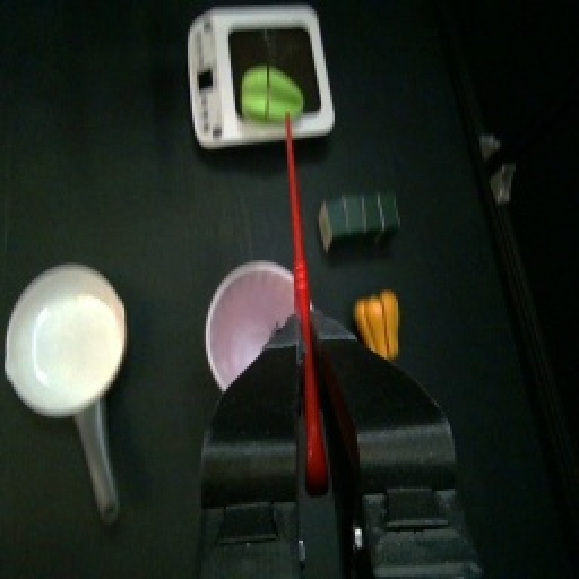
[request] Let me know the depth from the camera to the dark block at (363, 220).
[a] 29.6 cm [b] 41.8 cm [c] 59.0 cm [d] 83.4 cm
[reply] [b]
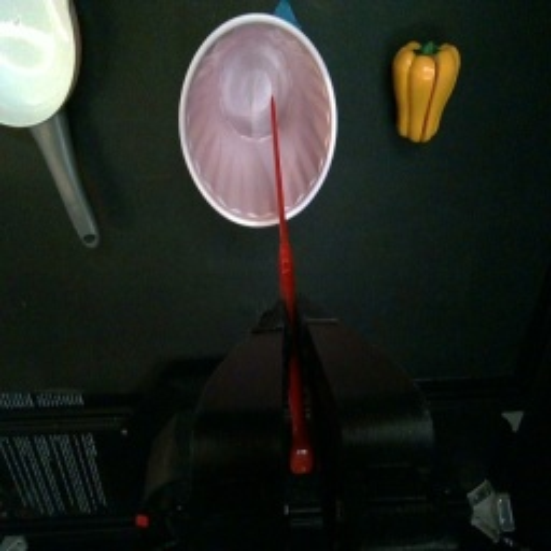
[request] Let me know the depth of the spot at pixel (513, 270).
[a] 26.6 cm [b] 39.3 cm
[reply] [b]
